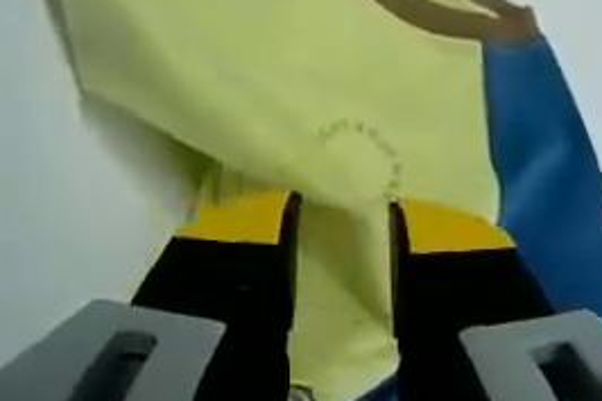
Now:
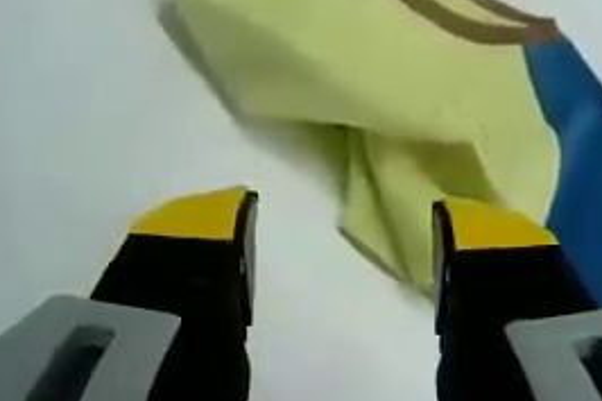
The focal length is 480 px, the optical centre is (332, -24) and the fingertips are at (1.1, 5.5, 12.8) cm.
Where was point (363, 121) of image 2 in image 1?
[233, 127]
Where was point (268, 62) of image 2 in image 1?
[115, 34]
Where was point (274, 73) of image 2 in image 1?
[123, 50]
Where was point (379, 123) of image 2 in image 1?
[257, 132]
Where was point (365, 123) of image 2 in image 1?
[236, 130]
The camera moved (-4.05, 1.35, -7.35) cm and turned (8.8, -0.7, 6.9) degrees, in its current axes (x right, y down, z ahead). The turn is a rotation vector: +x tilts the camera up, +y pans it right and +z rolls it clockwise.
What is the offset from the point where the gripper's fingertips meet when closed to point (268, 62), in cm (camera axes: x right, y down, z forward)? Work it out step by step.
In image 1: (115, 34)
Lens distortion: too large to triangulate
Depth: about 22.8 cm
Right of the camera = (x - centre x) * depth / focal length = (268 - 332) * 22.8 / 480 = -3.0 cm
Down from the camera = (y - centre y) * depth / focal length = (62 - (-24)) * 22.8 / 480 = 4.1 cm
From the fingertips = (right, down, depth) - fingertips = (-3.0, 4.1, 22.8) - (1.1, 5.5, 12.8) = (-4.1, -1.4, 10.0) cm
Between the fingers? no
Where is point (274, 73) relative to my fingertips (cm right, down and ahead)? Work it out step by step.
In image 1: (123, 50)
Lens distortion: too large to triangulate
Depth: about 22.5 cm
Right of the camera = (x - centre x) * depth / focal length = (274 - 332) * 22.5 / 480 = -2.7 cm
Down from the camera = (y - centre y) * depth / focal length = (73 - (-24)) * 22.5 / 480 = 4.5 cm
From the fingertips = (right, down, depth) - fingertips = (-2.7, 4.5, 22.5) - (1.1, 5.5, 12.8) = (-3.8, -1.0, 9.7) cm
Between the fingers? no
